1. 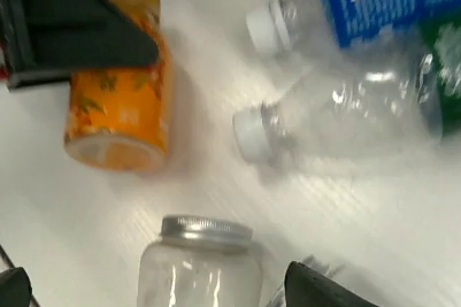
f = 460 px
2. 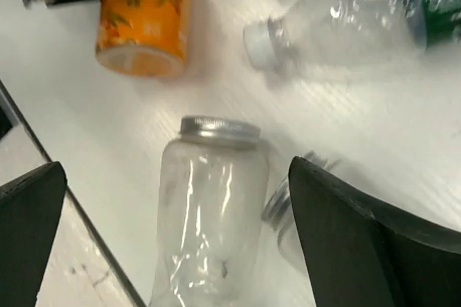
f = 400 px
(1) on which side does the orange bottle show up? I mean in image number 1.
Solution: left
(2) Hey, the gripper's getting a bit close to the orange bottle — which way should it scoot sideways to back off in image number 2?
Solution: right
